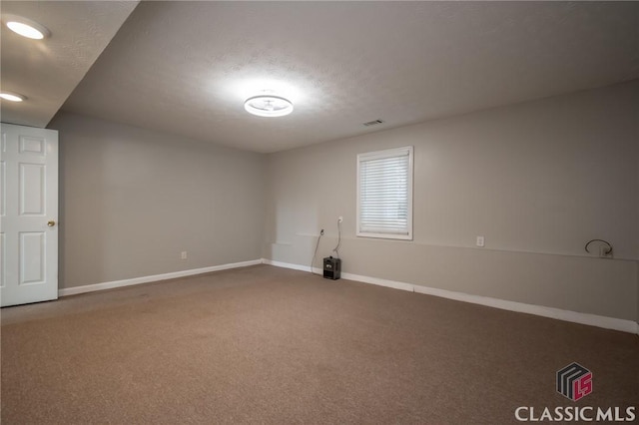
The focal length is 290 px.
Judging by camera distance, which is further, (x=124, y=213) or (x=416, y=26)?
(x=124, y=213)

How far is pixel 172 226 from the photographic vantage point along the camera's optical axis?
16.3ft

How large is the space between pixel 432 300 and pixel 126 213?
4.72 m

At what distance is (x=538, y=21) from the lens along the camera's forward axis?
2.01 meters

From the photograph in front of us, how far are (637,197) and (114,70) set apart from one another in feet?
17.3

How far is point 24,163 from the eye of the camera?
3441 millimetres

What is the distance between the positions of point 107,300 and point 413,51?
178 inches

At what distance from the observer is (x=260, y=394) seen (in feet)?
5.96

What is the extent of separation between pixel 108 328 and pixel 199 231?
2.66 metres

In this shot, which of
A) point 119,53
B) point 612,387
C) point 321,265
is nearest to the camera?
point 612,387

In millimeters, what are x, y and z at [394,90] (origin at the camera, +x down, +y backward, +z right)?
(-1348, -3145, 831)

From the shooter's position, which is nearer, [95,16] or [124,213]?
[95,16]

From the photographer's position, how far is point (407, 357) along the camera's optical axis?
2.29 metres

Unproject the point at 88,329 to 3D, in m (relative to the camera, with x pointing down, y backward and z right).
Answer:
(1.14, -2.78, -2.25)

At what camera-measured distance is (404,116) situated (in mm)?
3971

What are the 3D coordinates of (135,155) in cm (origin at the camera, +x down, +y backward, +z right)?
(-92, -455, -294)

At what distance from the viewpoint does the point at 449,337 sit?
2.67 m

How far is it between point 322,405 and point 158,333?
183cm

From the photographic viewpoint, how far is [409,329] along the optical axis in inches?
112

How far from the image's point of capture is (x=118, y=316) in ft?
10.3

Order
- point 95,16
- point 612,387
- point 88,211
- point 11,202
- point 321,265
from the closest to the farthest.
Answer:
point 95,16 < point 612,387 < point 11,202 < point 88,211 < point 321,265

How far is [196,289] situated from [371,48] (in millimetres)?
3860

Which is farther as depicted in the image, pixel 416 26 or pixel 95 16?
pixel 416 26
